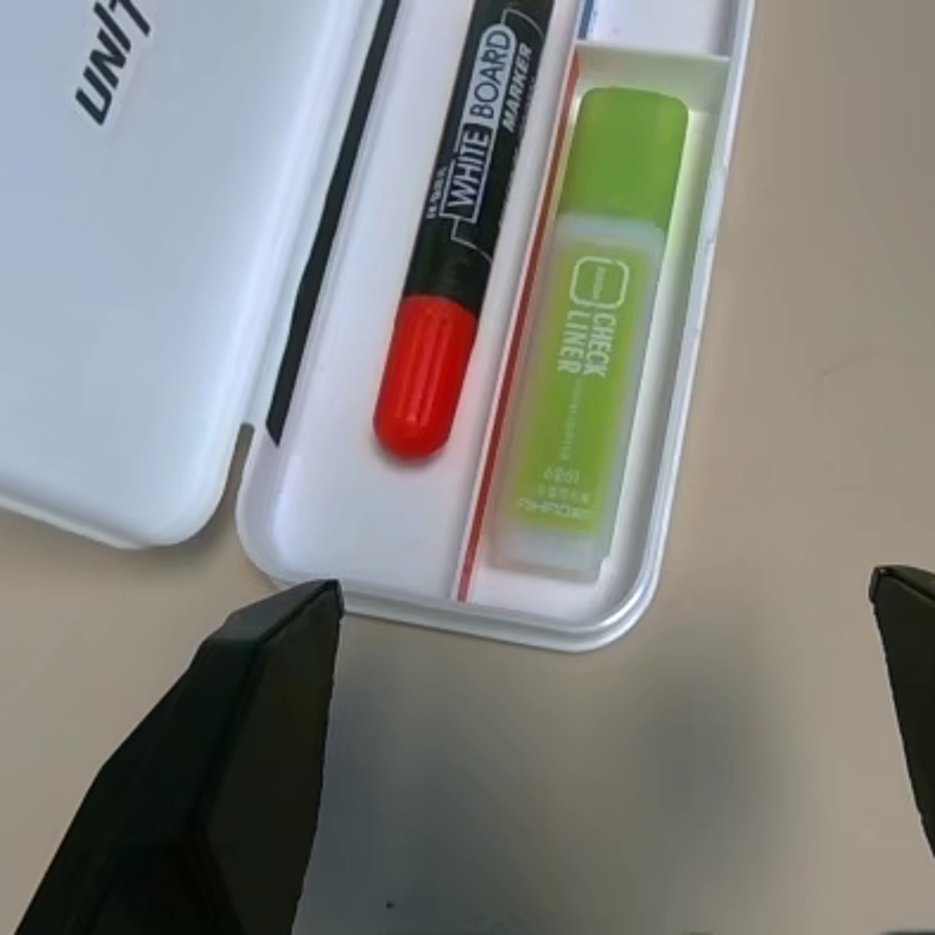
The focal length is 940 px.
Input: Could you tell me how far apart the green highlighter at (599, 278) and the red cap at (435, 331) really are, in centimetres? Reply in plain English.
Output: The actual distance between the green highlighter at (599, 278) and the red cap at (435, 331) is close to 4cm.
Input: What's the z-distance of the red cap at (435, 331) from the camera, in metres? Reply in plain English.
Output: Looking through the camera, the red cap at (435, 331) is about 0.20m away.
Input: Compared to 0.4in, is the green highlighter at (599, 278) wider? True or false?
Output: true
